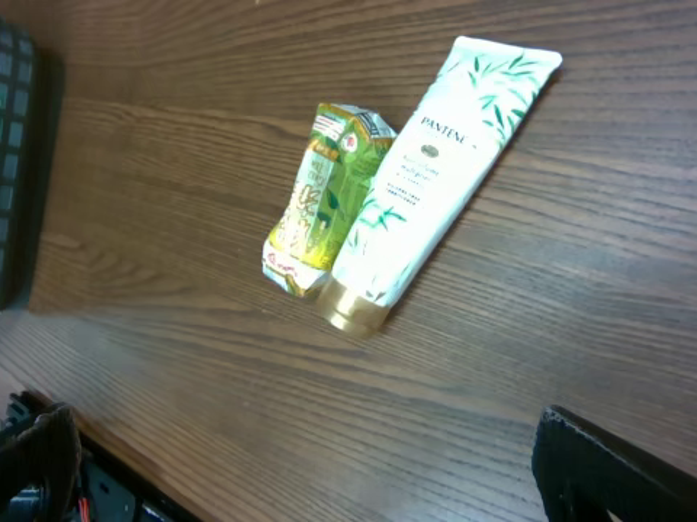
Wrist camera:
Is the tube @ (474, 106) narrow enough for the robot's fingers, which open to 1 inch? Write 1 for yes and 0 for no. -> 0
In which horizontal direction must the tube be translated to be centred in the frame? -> left
